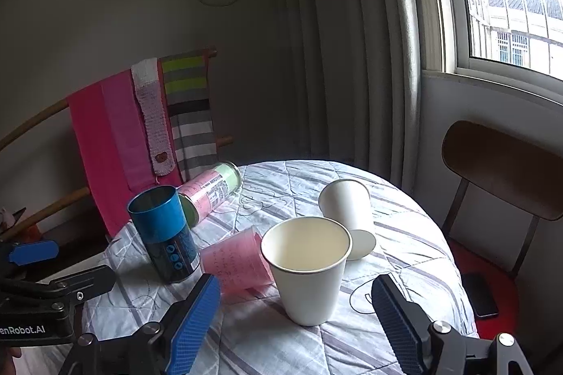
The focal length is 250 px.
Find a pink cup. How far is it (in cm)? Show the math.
Position in the image: (234, 261)
Endpoints: (227, 237), (242, 289)
Apparent size = sqrt((242 - 227)^2 + (289 - 237)^2) = 54 px
True size: about 5.7 cm
Distance = focal length * true size / apparent size = 250 * 5.7 / 54 = 26.4 cm
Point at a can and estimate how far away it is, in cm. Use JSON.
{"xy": [203, 193], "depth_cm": 38.2}
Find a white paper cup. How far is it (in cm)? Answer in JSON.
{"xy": [345, 200], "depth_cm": 29.5}
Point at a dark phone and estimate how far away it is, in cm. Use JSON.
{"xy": [484, 308], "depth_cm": 44.4}
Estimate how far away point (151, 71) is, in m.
0.840
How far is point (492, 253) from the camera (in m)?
0.630
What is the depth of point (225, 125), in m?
1.369
